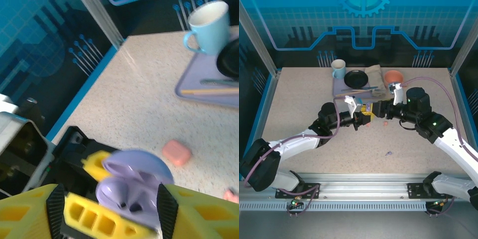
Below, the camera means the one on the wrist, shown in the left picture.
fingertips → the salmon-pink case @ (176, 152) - 344 mm
